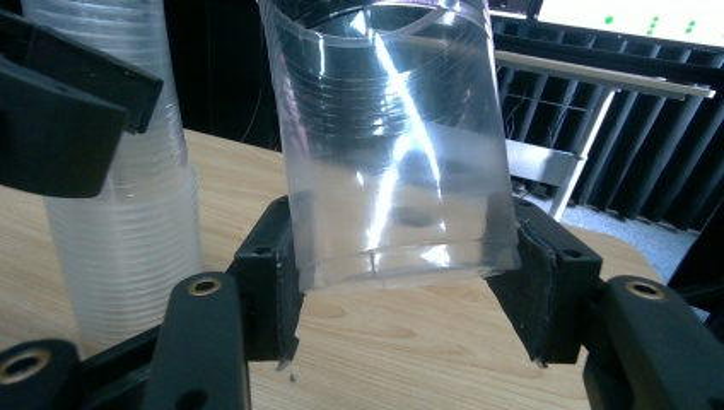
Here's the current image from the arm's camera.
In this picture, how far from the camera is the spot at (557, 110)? Approximately 72.5 in.
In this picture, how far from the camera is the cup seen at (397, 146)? Approximately 2.9 in.
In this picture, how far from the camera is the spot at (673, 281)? Approximately 44.3 in.
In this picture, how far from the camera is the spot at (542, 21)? Approximately 58.7 in.
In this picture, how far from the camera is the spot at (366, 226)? Approximately 2.8 in.
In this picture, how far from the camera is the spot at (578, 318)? Approximately 2.9 in.
